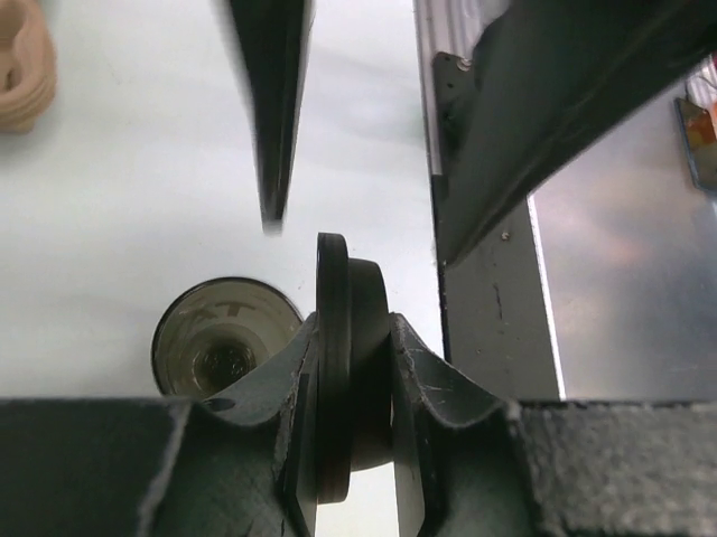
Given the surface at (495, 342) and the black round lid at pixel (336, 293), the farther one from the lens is the surface at (495, 342).
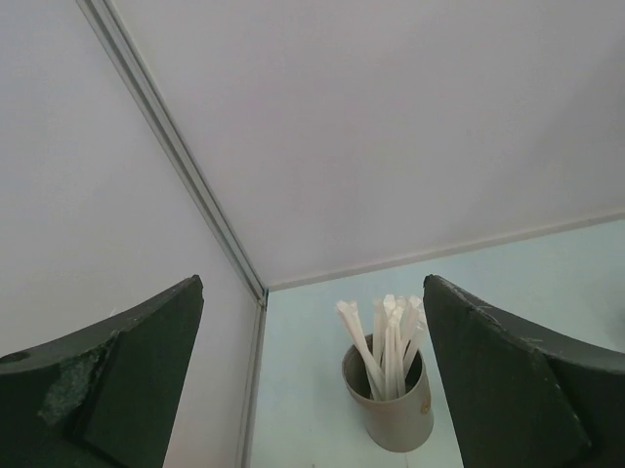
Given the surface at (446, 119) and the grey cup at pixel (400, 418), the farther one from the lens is the surface at (446, 119).
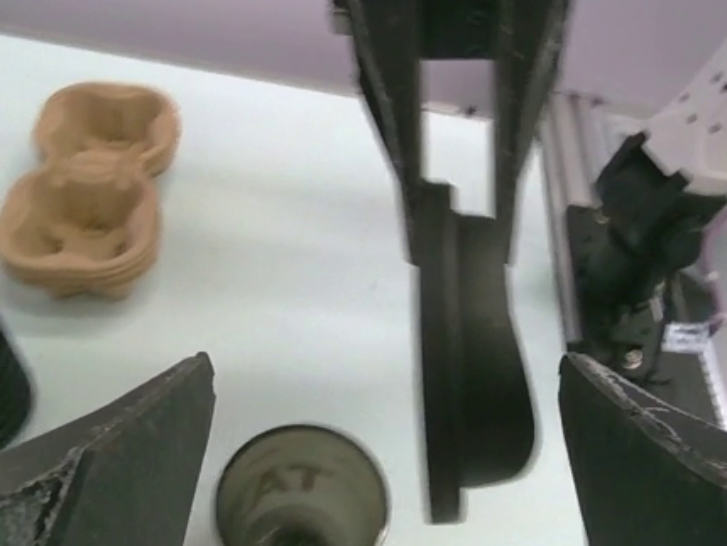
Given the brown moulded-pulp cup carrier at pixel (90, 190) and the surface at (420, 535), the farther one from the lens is the brown moulded-pulp cup carrier at pixel (90, 190).
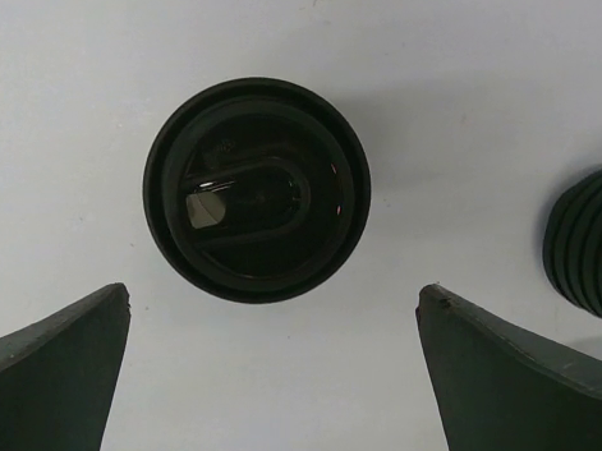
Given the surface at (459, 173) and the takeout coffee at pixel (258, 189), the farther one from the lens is the surface at (459, 173).
